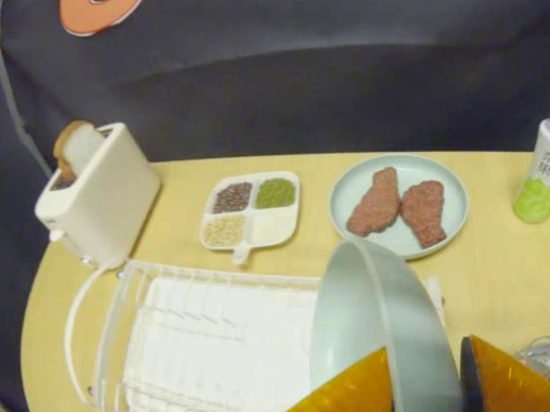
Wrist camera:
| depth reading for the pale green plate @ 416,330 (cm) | 10.6 |
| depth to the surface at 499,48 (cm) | 46.5 |
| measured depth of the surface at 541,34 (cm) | 41.0 |
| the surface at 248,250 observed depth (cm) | 51.1 |
